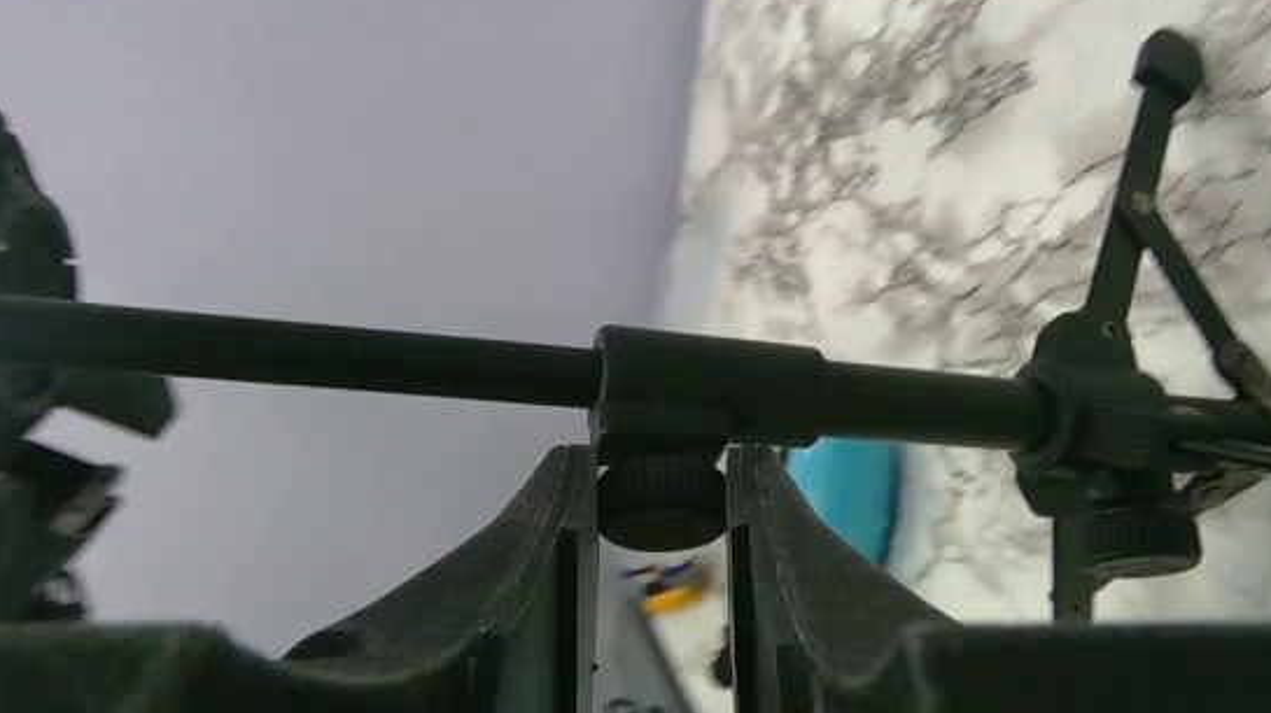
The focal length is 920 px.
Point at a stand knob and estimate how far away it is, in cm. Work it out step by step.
Location: (1129, 544)
Endpoints: (1083, 544), (1199, 544)
Size in pixels = 1199 − 1083 = 116 px
Real size ≈ 2.1 cm
Depth = focal length × real size ÷ size in pixels = 920 × 2.1 ÷ 116 = 16.7 cm
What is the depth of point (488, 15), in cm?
83.4
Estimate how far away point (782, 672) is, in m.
0.073
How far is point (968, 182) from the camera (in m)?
0.350
